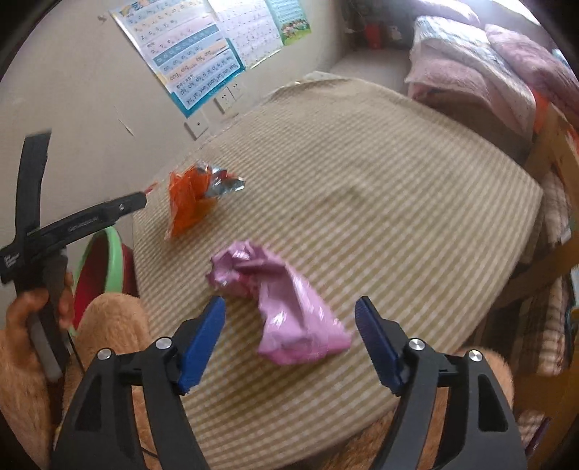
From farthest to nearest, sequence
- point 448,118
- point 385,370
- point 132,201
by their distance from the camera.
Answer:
point 448,118 → point 132,201 → point 385,370

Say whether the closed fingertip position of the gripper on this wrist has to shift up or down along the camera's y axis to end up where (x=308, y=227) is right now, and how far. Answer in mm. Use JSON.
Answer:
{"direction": "up", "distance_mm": 53}

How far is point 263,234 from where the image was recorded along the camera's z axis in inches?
9.47

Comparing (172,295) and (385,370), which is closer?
(385,370)

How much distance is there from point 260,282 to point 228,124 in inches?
14.31

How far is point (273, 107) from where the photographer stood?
37.1 centimetres

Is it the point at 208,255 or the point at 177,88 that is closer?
the point at 208,255

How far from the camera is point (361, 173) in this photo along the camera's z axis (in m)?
0.238

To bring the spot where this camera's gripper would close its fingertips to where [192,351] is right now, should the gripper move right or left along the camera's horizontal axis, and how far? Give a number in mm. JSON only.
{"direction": "left", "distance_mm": 39}

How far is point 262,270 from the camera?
18.2 cm

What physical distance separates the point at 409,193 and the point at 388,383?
19.9 cm

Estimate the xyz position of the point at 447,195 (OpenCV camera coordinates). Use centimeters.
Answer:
(17.1, -5.2, 19.3)

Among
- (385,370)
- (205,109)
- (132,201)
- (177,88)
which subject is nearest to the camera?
(385,370)

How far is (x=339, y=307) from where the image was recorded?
18.2 cm

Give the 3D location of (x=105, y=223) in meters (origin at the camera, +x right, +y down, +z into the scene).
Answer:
(-0.147, -0.016, 0.132)

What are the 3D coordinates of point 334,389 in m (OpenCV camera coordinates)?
(0.037, 0.119, 0.152)

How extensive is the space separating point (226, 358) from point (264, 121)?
1.210 ft

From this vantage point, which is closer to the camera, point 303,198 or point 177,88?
point 303,198

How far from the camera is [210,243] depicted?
26.0cm

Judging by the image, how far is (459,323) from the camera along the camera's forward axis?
0.140 meters

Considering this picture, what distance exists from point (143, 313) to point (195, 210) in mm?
158

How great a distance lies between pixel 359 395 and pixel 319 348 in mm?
61

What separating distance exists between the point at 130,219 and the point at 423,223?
0.799 m

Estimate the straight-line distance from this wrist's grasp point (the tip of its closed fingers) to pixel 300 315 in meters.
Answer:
0.023

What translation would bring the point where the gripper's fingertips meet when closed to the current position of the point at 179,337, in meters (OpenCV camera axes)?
(-0.047, 0.003, -0.050)

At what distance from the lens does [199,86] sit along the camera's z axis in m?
0.647

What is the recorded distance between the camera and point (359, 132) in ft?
0.893
